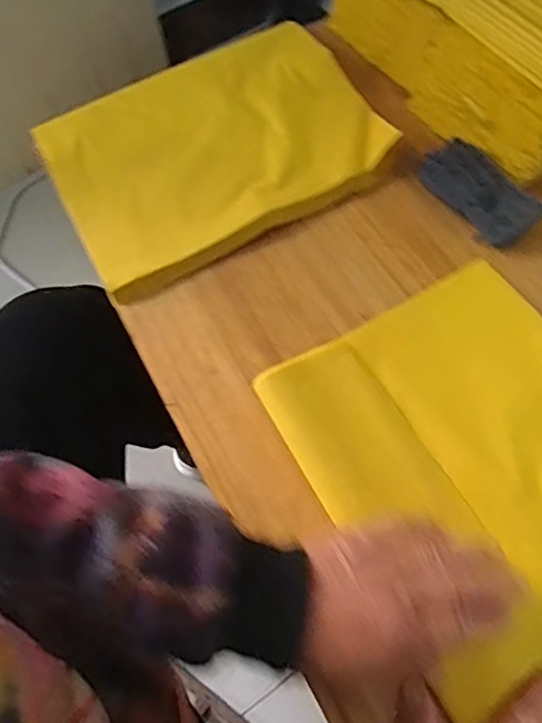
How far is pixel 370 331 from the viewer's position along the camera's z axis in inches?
17.37

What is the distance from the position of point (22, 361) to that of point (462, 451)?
0.394 metres

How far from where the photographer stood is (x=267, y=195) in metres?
0.498

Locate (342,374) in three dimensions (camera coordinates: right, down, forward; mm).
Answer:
(54, 9, 430)

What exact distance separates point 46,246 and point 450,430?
917mm

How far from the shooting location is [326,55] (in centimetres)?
53.8

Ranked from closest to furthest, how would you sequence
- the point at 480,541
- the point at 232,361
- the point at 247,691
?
the point at 480,541 < the point at 232,361 < the point at 247,691

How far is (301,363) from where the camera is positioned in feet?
1.406

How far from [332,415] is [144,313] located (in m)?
0.175

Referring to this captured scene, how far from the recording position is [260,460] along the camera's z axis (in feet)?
1.381

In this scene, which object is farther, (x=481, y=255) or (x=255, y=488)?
(x=481, y=255)

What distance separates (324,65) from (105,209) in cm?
25.1

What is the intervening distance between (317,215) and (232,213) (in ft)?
0.246

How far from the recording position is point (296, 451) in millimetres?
417

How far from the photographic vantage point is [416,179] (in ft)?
1.627

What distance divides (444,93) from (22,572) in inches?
19.81

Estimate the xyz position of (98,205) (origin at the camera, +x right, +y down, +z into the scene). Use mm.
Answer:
(-155, -141, 502)

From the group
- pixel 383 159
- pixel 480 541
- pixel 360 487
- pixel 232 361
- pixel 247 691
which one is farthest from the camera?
pixel 247 691

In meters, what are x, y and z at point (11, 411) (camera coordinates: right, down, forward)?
(-0.249, 0.047, 0.543)

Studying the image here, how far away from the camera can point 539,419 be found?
1.355ft

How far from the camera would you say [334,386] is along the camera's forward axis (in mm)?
427

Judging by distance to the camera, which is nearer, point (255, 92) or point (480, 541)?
point (480, 541)
